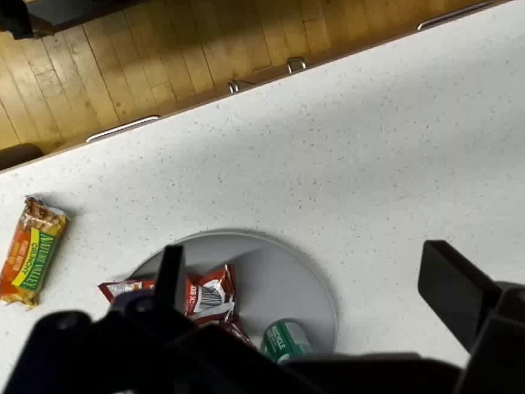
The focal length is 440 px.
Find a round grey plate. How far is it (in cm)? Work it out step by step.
Location: (281, 288)
Opposite edges: (237, 310), (298, 256)
Size in the image = sqrt((298 - 237)**2 + (310 - 256)**2) = 81 px
True size ~ 9.3 cm
Distance from the camera = focal length * true size / size in the image = 440 * 9.3 / 81 = 50.5 cm
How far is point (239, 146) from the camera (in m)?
0.444
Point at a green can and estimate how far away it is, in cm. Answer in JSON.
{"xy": [284, 337], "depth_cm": 48.4}
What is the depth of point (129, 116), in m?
1.208
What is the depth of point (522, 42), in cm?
43.4
